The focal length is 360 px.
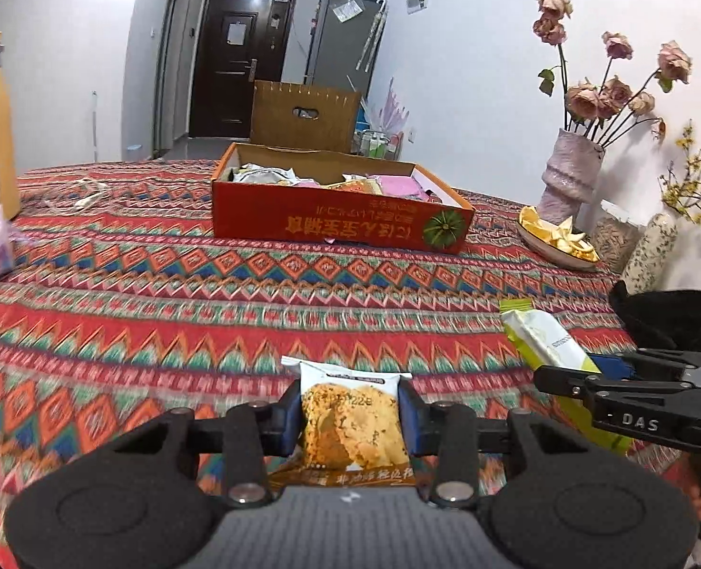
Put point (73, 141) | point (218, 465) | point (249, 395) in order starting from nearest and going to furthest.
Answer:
point (218, 465) → point (249, 395) → point (73, 141)

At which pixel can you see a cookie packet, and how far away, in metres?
(353, 425), 0.122 metres

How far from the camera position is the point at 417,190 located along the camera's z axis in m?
0.57

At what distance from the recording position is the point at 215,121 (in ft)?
13.64

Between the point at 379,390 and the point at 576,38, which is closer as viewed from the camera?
the point at 379,390

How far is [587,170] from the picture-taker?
2.121ft

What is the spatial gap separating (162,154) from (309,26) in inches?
97.64

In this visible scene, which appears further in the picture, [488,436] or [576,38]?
[576,38]

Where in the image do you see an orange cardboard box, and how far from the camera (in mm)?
[341, 223], 417 mm

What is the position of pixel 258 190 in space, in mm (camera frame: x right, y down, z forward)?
(-101, -104, 373)

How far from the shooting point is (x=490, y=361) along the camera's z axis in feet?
0.98

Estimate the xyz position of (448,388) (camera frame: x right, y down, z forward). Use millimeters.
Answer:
(77, 81, 263)

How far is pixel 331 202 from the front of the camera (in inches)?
15.66

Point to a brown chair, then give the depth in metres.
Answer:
[305, 116], 1.198 metres

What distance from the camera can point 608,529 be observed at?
3.6 cm

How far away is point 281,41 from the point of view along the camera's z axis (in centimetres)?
378.2

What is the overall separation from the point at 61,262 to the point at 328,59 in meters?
3.01

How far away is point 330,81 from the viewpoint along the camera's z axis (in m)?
2.73

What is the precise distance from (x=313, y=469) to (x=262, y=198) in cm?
32.5

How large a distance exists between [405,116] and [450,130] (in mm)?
634
